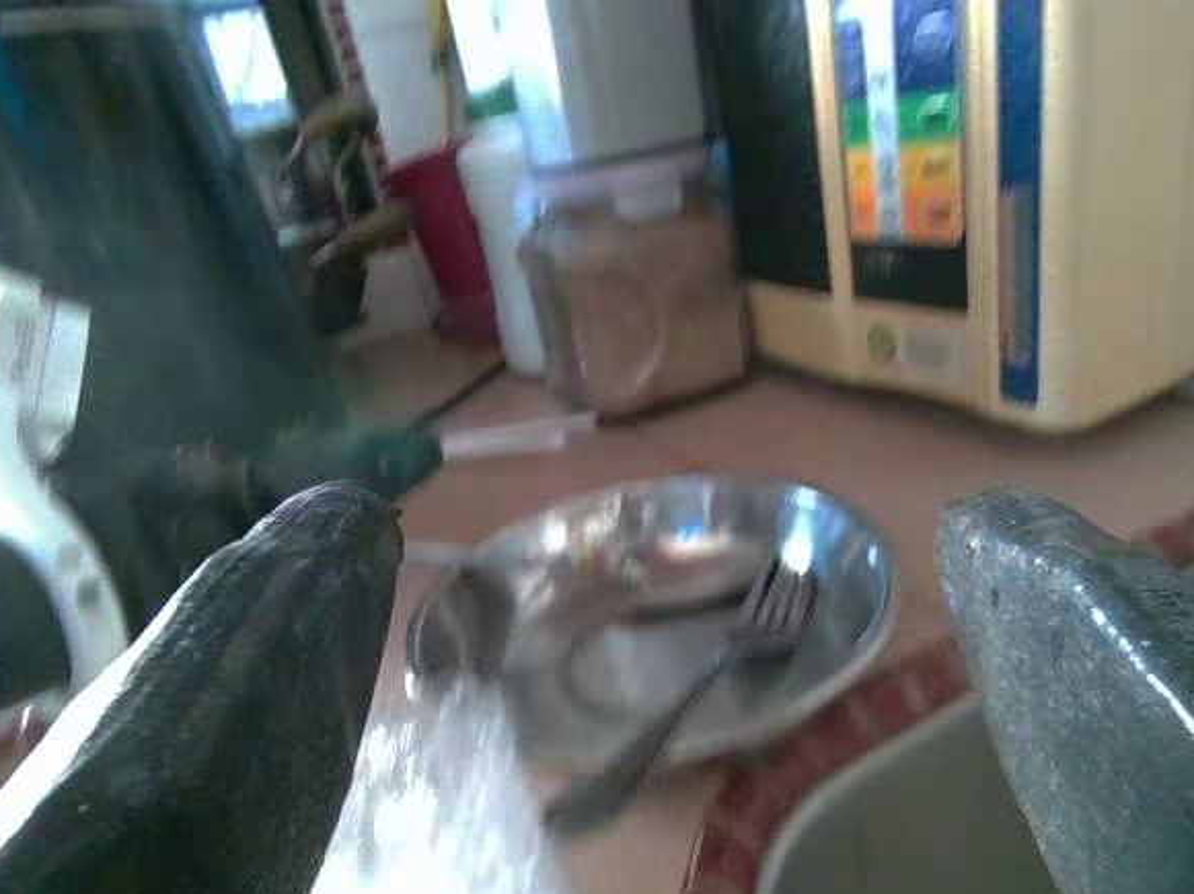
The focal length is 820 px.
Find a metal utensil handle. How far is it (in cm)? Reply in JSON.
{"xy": [588, 802], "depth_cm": 18.2}
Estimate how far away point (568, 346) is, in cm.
49.1
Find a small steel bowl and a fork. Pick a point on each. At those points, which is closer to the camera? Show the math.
Small steel bowl: pixel (599, 605), depth ≈ 32.3 cm
Fork: pixel (767, 627), depth ≈ 28.9 cm
Depths: 28.9 < 32.3
Answer: fork
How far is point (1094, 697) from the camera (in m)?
0.067
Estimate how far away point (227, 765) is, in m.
0.061
